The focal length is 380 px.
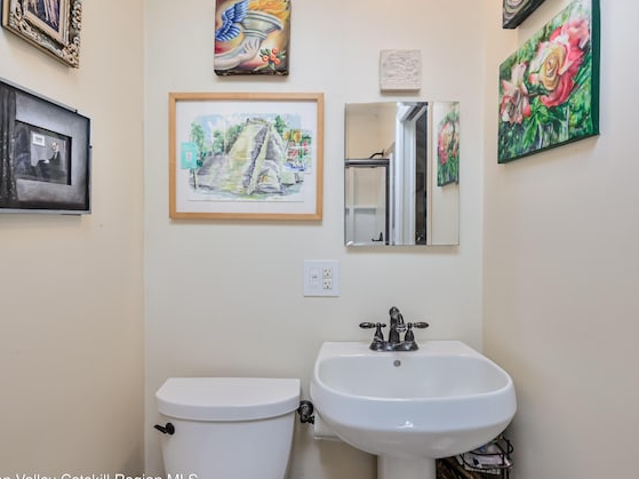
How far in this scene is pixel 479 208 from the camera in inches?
55.1

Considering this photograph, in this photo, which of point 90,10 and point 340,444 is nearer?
point 90,10

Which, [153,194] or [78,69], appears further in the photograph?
[153,194]

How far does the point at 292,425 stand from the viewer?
4.09 feet

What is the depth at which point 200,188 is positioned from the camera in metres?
1.39

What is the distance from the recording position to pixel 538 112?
990mm

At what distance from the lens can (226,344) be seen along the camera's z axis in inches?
55.7

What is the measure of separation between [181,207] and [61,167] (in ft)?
1.53

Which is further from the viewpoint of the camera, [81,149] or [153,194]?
[153,194]

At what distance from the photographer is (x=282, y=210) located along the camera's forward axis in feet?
4.53

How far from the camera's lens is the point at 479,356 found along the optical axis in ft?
4.06

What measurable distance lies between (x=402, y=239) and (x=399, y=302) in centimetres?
23

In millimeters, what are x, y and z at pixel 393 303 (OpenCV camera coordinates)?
(271, 232, 1398)

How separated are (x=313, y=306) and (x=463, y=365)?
54 centimetres

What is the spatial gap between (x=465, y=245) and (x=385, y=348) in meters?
0.48

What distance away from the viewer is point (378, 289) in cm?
140

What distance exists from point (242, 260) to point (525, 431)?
104 cm

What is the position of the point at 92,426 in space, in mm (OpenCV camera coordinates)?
(-656, 541, 1125)

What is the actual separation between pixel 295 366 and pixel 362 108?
0.96 metres

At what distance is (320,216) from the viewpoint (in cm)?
138

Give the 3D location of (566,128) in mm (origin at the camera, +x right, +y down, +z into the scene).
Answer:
(575, -258, 882)
